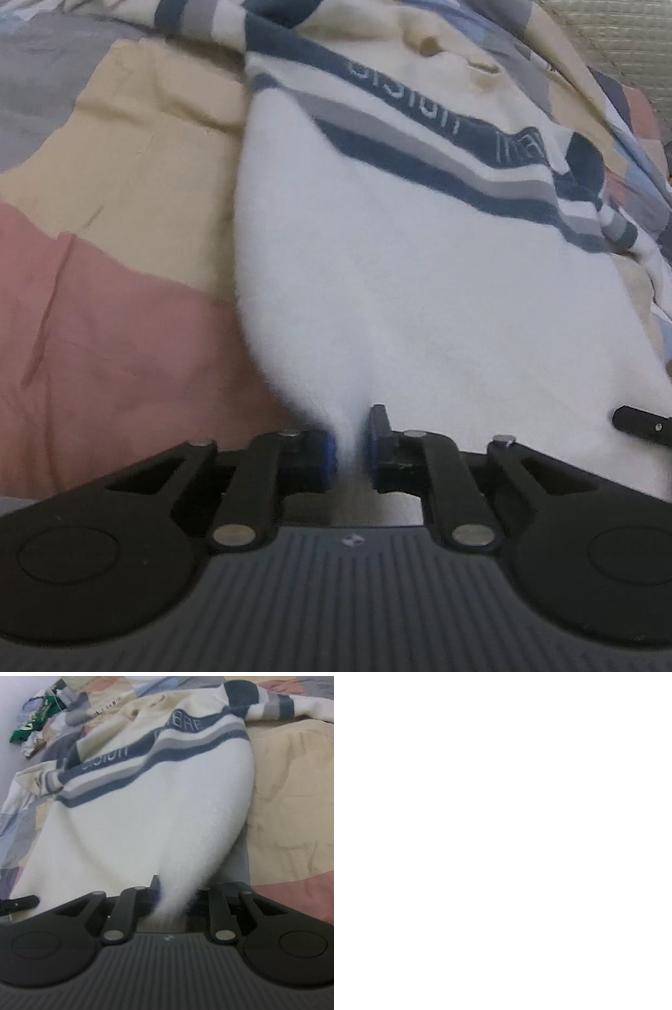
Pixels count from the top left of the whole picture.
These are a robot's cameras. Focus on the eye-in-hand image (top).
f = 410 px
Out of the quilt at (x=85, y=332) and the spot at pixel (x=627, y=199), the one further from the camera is the spot at pixel (x=627, y=199).
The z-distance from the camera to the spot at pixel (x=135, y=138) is 26.1 centimetres.
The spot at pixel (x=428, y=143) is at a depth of 34.2 centimetres.
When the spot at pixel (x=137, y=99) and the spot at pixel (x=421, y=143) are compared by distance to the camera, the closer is the spot at pixel (x=137, y=99).
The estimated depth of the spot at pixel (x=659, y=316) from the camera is 55.9 centimetres.
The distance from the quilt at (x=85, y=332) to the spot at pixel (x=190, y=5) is 34.1 centimetres.
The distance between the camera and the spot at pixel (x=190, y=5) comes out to 28.9 centimetres.
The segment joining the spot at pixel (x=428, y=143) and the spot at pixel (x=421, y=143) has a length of 0.9 centimetres.
